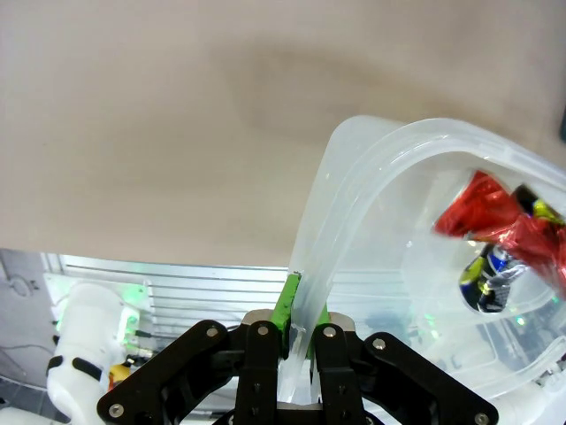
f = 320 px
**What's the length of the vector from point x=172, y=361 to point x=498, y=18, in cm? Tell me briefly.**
43.1 centimetres or so.

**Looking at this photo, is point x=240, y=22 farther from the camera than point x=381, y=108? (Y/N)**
N

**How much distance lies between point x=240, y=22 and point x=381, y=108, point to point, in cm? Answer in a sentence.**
I get 16.5 centimetres.

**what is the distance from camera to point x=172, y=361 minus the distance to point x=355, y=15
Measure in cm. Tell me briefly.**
About -16.5 centimetres.

